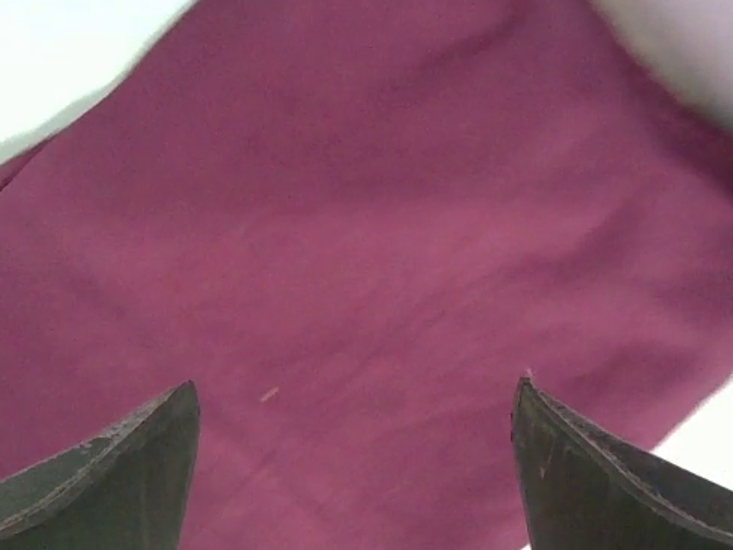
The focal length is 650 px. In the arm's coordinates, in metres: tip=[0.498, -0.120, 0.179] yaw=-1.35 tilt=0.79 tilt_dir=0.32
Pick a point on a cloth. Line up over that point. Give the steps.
Cloth: at (388, 205)
Going straight down, the gripper lands at: (387, 325)
Error right in the image ≈ 0.000 m
Error up in the image ≈ 0.056 m
Image right, in the arm's axes = (cos(yaw), sin(yaw)) = (cos(-1.35), sin(-1.35)) = (0.219, -0.976)
Image up, in the arm's axes = (-sin(yaw), cos(yaw)) = (0.976, 0.219)
Move = error right × image right + error up × image up = 0.000 × (0.219, -0.976) + 0.056 × (0.976, 0.219) = (0.055, 0.012) m
Goal = tip + move = (0.498, -0.120) + (0.055, 0.012) = (0.553, -0.108) m
Distance to move = √(0.055² + 0.012²) = 0.056 m
Lined up before the move (within 0.02 m)? 0.056 ≥ 0.02, so no
